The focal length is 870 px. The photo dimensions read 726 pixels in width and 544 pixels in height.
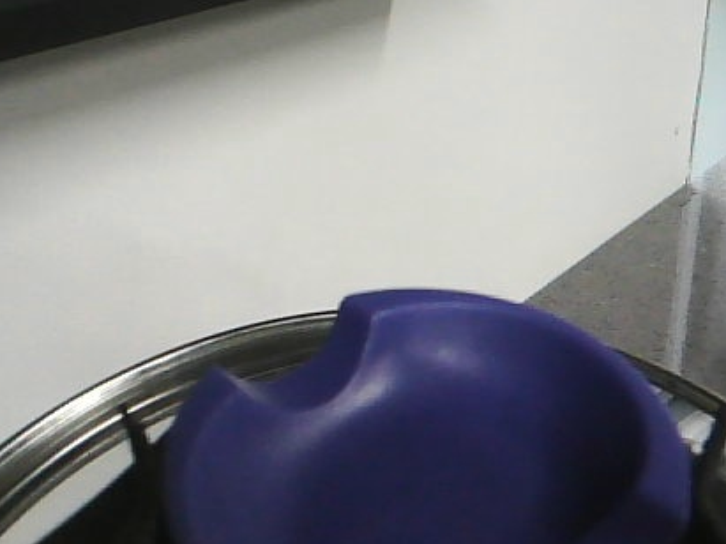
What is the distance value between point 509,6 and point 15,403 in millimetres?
361

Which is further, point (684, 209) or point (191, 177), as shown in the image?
point (684, 209)

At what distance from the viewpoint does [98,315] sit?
403 millimetres

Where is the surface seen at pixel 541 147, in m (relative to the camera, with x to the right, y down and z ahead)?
(0.130, -0.091, 0.625)

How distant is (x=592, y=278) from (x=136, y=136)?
0.431 metres

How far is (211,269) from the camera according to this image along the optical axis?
44.0cm

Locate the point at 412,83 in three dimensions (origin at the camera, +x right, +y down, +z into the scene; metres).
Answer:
(0.029, -0.109, 0.500)

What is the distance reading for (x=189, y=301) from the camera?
43.8 cm

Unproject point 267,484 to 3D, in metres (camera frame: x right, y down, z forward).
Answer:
(-0.010, 0.023, 0.096)

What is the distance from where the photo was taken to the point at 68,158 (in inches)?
14.36

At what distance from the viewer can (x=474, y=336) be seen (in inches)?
4.35

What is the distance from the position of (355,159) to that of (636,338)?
27.3cm

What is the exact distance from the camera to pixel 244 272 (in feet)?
1.502

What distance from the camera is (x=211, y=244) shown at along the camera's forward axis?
43.5cm

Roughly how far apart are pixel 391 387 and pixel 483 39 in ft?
1.506

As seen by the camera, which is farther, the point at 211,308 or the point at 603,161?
the point at 603,161

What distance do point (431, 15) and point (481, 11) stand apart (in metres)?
0.047

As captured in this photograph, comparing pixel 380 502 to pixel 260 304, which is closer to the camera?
pixel 380 502

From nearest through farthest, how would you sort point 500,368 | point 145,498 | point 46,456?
point 145,498, point 500,368, point 46,456

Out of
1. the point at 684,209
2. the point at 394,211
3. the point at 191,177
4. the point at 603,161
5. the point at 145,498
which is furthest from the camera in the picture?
the point at 684,209

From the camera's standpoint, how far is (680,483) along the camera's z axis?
8.7 cm

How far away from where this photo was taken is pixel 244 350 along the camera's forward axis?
199 millimetres
